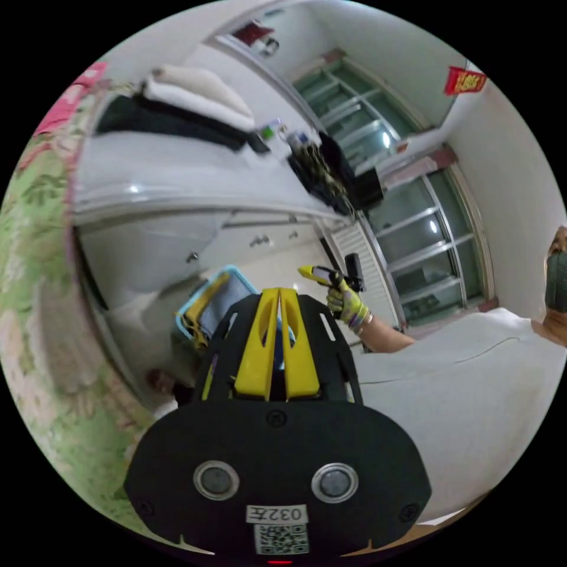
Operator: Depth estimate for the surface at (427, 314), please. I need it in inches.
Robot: 104.7 in
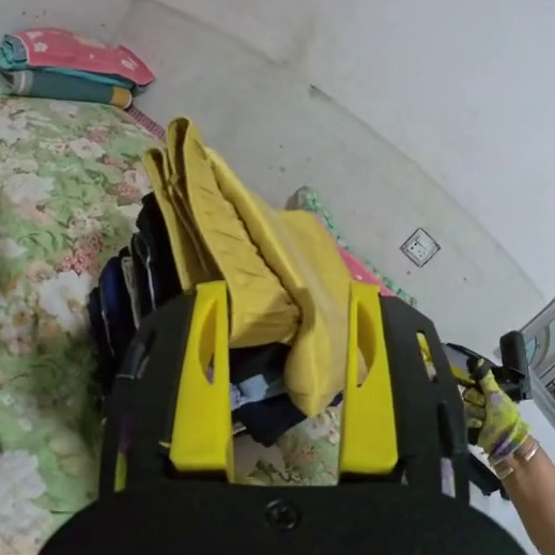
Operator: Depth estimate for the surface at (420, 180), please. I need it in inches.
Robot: 33.2 in
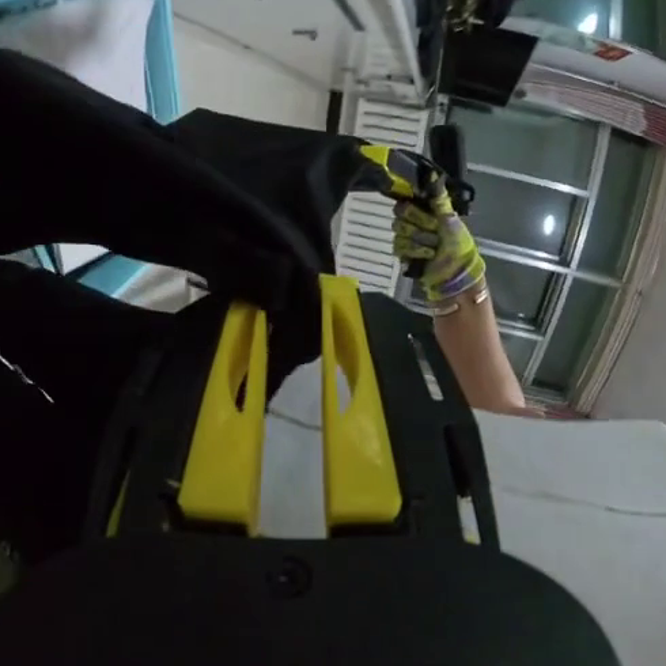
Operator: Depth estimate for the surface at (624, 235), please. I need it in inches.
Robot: 110.4 in
